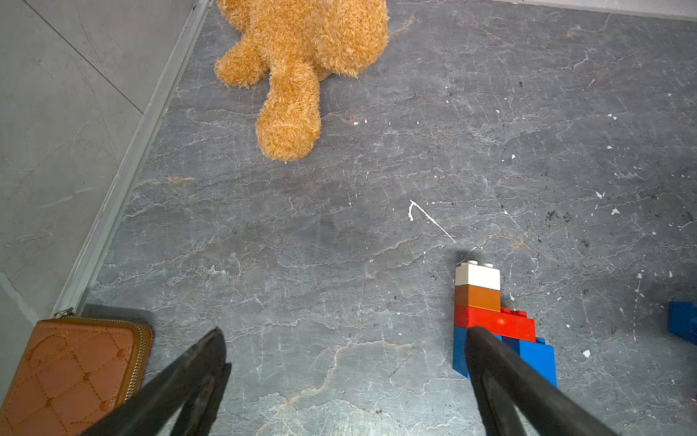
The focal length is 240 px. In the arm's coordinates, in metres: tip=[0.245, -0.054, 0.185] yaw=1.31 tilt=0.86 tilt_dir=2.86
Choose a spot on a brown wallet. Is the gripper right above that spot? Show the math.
Brown wallet: at (81, 368)
Where the gripper would land: (344, 326)
Error right in the image ≈ -0.235 m
Error up in the image ≈ -0.028 m
Image right, in the arm's axes = (cos(yaw), sin(yaw)) = (cos(1.31), sin(1.31)) = (0.258, 0.966)
Image up, in the arm's axes = (-sin(yaw), cos(yaw)) = (-0.966, 0.258)
Move = error right × image right + error up × image up = -0.235 × (0.258, 0.966) + (-0.028) × (-0.966, 0.258) = (-0.034, -0.234) m
Goal = tip + move = (0.245, -0.054) + (-0.034, -0.234) = (0.211, -0.288) m
Distance to move = √((-0.034)² + (-0.234)²) = 0.236 m
Lined up (within 0.02 m)? 0.236 ≥ 0.02, so no
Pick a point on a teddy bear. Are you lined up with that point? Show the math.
Teddy bear: at (337, 28)
Where the gripper would land: (344, 326)
Error right in the image ≈ -0.006 m
Error up in the image ≈ 0.225 m
Image right, in the arm's axes = (cos(yaw), sin(yaw)) = (cos(1.31), sin(1.31)) = (0.258, 0.966)
Image up, in the arm's axes = (-sin(yaw), cos(yaw)) = (-0.966, 0.258)
Move = error right × image right + error up × image up = -0.006 × (0.258, 0.966) + 0.225 × (-0.966, 0.258) = (-0.219, 0.052) m
Goal = tip + move = (0.245, -0.054) + (-0.219, 0.052) = (0.026, -0.002) m
Distance to move = √((-0.219)² + 0.052²) = 0.225 m
Lined up (within 0.02 m)? 0.225 ≥ 0.02, so no
